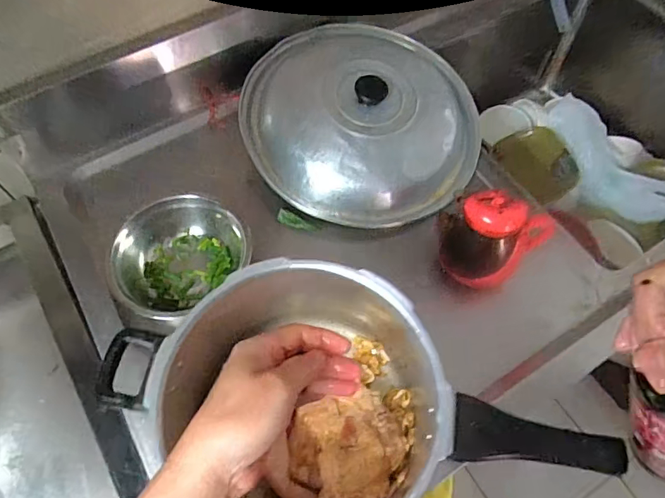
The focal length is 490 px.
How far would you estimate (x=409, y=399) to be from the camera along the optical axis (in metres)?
0.515

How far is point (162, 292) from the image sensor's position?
23.74 inches

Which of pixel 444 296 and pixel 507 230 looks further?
pixel 444 296

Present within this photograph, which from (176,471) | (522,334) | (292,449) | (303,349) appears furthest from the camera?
(522,334)

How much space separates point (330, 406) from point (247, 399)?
0.781ft

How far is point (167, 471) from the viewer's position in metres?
0.272

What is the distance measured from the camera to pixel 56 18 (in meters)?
0.616

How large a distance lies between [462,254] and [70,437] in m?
0.549

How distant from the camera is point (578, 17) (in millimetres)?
1019

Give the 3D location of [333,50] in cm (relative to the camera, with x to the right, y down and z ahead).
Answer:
(0.1, -27.9, 68.5)

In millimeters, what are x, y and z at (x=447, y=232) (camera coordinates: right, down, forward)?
(134, -19, 567)

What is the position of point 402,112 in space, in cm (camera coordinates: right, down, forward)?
(9.5, -18.4, 65.7)

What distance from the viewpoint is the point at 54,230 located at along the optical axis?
0.654 m

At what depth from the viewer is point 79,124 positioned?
69.8cm

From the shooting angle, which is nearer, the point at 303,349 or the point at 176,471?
the point at 176,471

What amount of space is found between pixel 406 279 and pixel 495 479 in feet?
2.876

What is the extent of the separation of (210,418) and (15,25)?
57.4 cm

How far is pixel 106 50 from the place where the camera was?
2.206ft

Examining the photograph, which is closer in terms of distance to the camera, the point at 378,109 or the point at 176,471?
the point at 176,471

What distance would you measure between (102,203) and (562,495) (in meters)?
1.273

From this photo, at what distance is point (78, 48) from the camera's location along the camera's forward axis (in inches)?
25.60

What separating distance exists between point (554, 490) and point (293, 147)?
1.153m

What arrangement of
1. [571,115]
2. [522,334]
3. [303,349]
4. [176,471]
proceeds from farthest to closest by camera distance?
[571,115] > [522,334] > [303,349] > [176,471]
